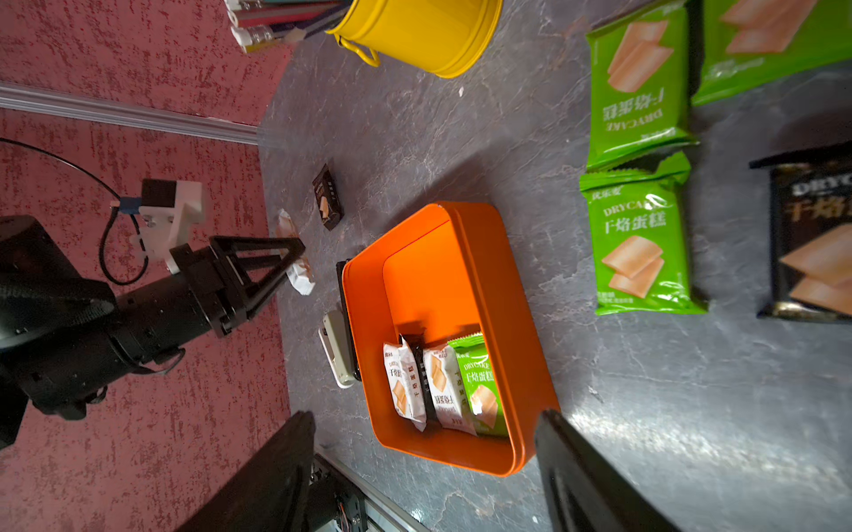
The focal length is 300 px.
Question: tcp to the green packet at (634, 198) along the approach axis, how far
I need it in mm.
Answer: Approximately 101 mm.

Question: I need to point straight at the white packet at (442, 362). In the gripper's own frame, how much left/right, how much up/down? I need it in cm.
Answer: The sideways and vertical offset from the gripper's axis to the white packet at (442, 362) is 1.9 cm to the right and 12.0 cm down.

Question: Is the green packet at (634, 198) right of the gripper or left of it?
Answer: Right, I think.

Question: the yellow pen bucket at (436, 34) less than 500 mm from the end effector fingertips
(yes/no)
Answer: yes

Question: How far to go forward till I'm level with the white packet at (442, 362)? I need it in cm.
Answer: It's 15.1 cm.

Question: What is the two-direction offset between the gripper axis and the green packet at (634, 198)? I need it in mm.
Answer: Go 118 mm to the right and 42 mm up.

